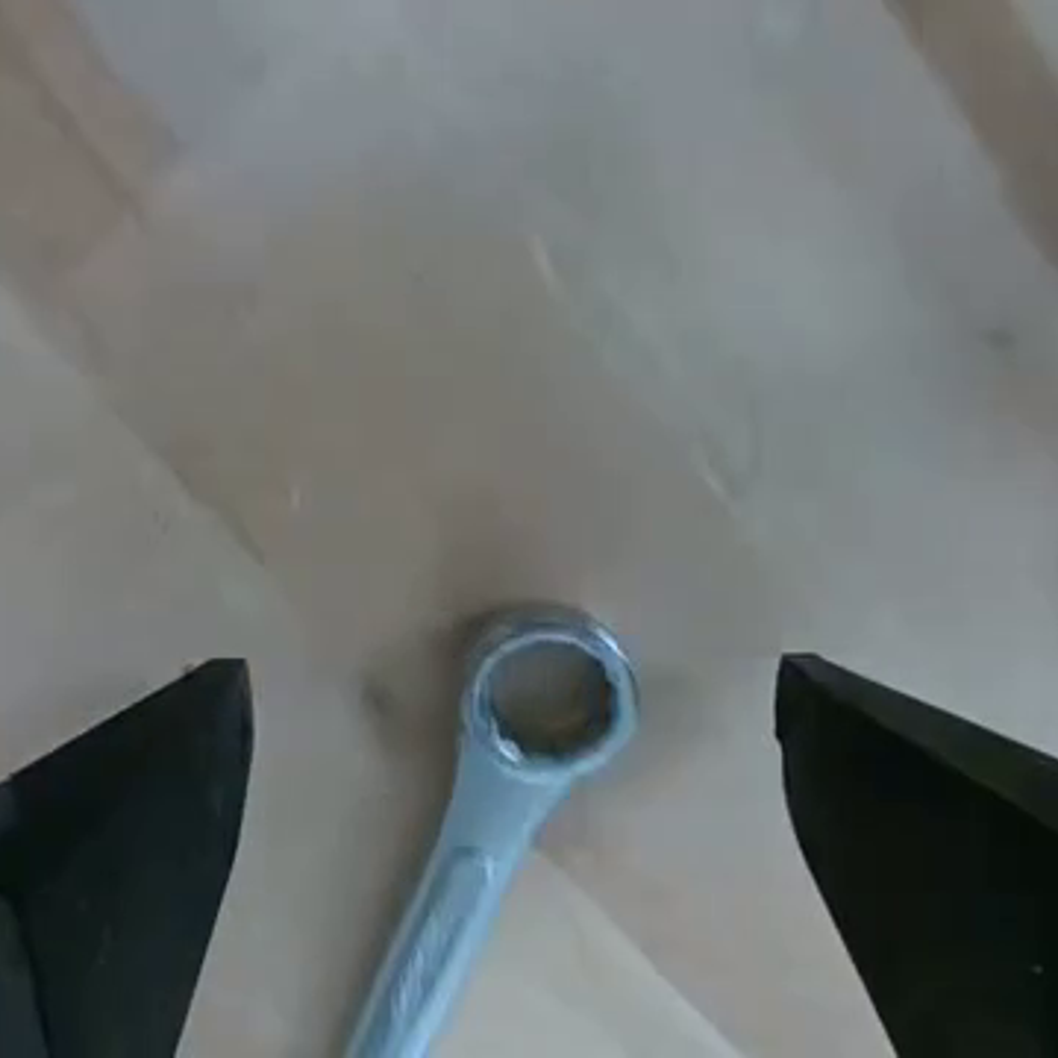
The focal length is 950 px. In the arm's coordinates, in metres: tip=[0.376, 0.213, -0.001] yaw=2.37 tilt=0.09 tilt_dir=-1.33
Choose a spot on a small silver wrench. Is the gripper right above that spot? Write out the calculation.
Small silver wrench: at (495, 809)
Where the gripper would land: (514, 661)
Error right in the picture: about -0.002 m
Error up in the picture: about -0.020 m
Picture right, in the arm's axes = (cos(yaw), sin(yaw)) = (cos(2.37), sin(2.37)) = (-0.717, 0.697)
Picture up, in the arm's axes = (-sin(yaw), cos(yaw)) = (-0.697, -0.717)
Move = error right * picture right + error up * picture up = -0.002 * (-0.717, 0.697) + (-0.020) * (-0.697, -0.717) = (0.015, 0.013) m
New position = tip + move = (0.376, 0.213) + (0.015, 0.013) = (0.391, 0.226) m
Length of the move = sqrt(0.015^2 + 0.013^2) = 0.01985 m
Lined up (within 0.02 m)? 0.01985 < 0.02, so yes
